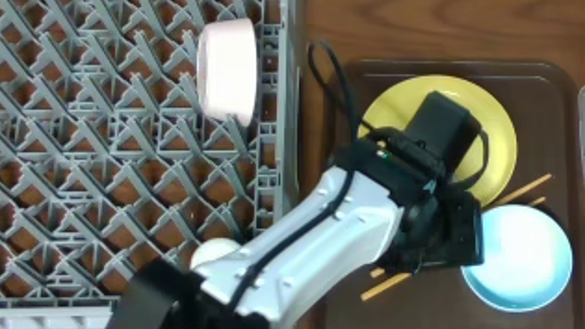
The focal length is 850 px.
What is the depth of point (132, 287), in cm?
47.5
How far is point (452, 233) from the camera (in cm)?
79.6
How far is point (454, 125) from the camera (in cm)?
69.3
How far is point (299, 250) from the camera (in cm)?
53.7
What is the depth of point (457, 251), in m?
0.792
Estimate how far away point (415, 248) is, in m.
0.762
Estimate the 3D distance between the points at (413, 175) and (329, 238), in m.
0.113
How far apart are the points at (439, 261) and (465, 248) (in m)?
0.028
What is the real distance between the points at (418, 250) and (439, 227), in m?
0.028
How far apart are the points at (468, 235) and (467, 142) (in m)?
0.106
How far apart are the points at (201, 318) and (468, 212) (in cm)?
36.0
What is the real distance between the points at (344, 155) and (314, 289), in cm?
12.8
